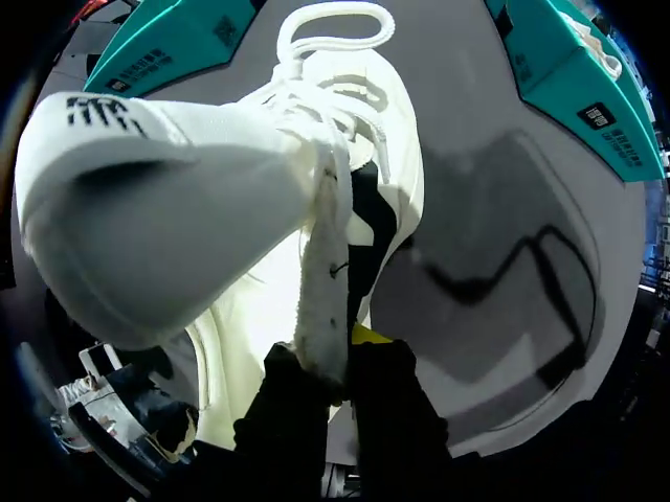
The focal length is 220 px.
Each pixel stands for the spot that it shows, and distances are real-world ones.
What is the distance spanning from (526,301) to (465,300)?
0.093 meters

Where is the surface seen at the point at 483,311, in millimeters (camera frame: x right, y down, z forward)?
(157, 77, 198)

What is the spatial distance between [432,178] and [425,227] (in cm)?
4.9

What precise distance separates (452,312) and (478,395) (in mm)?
155

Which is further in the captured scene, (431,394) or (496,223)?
(431,394)

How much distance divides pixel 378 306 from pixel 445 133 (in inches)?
7.51

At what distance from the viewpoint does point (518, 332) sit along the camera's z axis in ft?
0.629

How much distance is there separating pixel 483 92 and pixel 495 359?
326mm

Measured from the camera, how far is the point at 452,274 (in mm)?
200

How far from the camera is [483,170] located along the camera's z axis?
188mm

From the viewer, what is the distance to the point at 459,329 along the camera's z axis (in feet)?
0.664

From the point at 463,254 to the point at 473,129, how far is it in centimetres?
13.6

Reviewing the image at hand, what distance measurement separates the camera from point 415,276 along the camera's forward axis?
0.674 ft

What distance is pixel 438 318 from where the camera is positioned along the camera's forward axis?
205 mm

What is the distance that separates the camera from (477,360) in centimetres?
20.1

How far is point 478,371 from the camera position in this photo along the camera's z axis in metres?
0.201

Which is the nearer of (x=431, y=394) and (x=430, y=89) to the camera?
(x=430, y=89)

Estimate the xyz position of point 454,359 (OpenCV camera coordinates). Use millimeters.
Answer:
(133, 137, 205)

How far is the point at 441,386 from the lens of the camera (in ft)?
0.684

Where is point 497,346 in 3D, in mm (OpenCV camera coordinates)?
(192, 129, 197)
